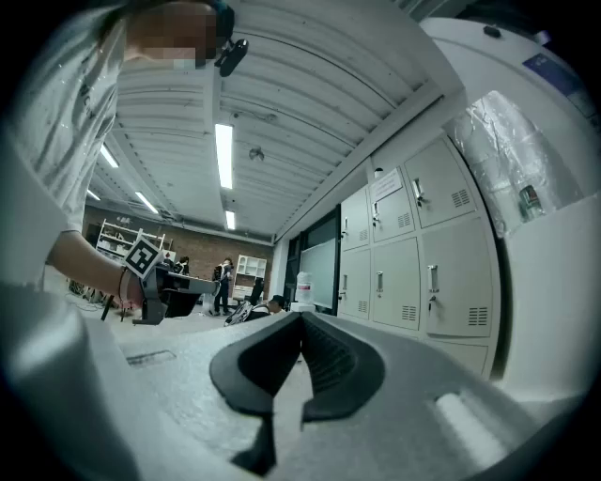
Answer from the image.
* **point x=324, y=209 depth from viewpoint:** 2.9 m.
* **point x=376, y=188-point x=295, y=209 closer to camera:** Point x=376, y=188.
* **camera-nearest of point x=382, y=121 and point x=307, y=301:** Point x=382, y=121.
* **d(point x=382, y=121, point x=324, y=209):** 1.9 m.
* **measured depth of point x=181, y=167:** 2.1 m.
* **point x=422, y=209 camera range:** 0.6 m.
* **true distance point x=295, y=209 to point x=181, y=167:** 2.6 m.
